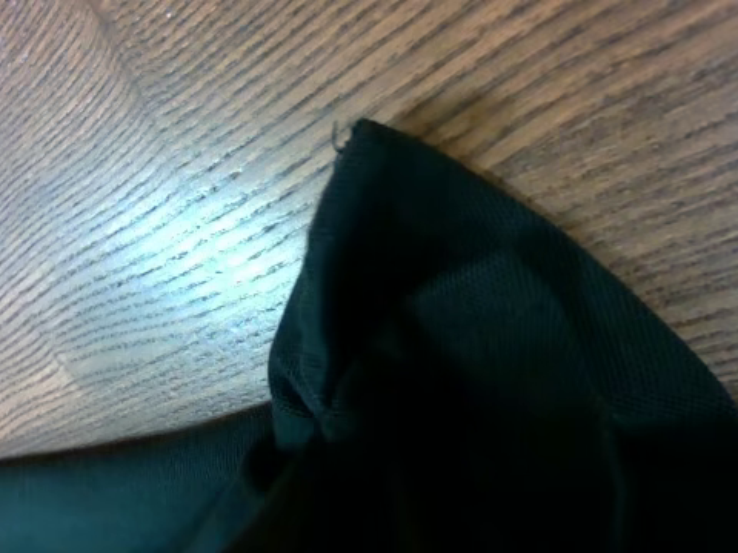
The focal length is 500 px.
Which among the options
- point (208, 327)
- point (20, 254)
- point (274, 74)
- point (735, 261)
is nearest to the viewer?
point (735, 261)

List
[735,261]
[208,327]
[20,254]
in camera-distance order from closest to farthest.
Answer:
1. [735,261]
2. [208,327]
3. [20,254]

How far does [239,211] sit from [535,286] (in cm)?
6.0

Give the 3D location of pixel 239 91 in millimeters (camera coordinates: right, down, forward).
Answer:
(-25, -36, 95)

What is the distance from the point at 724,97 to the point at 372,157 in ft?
0.17

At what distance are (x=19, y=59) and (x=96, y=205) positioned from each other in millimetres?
39

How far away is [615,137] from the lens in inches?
2.87

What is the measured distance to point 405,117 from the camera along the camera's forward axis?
84 mm

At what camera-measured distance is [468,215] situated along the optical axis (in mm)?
84

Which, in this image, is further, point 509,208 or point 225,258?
point 225,258

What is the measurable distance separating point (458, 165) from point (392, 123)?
0.045ft

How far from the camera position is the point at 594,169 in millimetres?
75

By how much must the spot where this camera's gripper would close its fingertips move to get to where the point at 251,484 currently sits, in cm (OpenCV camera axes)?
(-2.6, 1.6, 2.5)

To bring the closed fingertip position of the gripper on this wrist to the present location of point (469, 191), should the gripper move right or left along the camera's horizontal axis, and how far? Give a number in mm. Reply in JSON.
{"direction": "right", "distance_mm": 19}

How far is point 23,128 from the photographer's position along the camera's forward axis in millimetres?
122

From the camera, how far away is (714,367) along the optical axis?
0.250 ft

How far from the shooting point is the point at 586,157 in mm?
75

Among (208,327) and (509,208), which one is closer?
(509,208)

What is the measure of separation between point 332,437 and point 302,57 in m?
0.07

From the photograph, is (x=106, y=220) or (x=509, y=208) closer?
(x=509, y=208)

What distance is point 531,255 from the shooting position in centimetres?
8.2

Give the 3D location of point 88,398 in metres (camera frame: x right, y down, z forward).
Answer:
(-0.082, 0.036, 0.144)

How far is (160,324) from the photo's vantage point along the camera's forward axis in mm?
122

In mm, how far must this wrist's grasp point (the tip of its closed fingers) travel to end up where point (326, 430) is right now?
8

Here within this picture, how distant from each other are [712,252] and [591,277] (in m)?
0.02

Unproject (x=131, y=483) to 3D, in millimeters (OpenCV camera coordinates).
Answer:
(-69, 60, 143)

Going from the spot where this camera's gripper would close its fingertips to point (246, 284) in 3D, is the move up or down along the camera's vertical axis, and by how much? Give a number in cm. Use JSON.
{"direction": "up", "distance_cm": 3.3}
